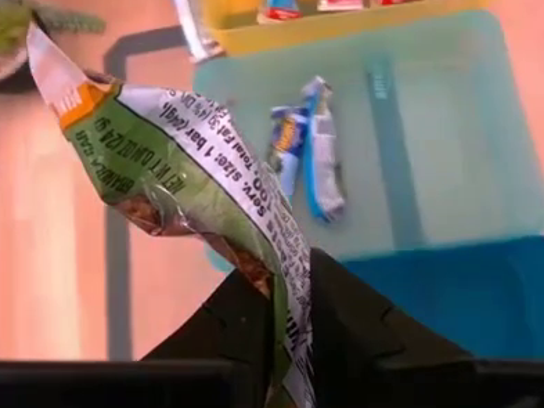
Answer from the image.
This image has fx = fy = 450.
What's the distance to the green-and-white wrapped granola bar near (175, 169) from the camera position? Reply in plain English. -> The estimated depth of the green-and-white wrapped granola bar near (175, 169) from the camera is 0.084 metres.
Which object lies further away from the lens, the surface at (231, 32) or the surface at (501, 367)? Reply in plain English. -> Between the surface at (231, 32) and the surface at (501, 367), the one lying at greater depth is the surface at (231, 32).
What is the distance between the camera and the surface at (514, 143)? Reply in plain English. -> The z-distance from the camera to the surface at (514, 143) is 0.409 metres.
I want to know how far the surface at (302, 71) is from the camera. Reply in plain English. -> Looking through the camera, the surface at (302, 71) is about 0.443 metres away.
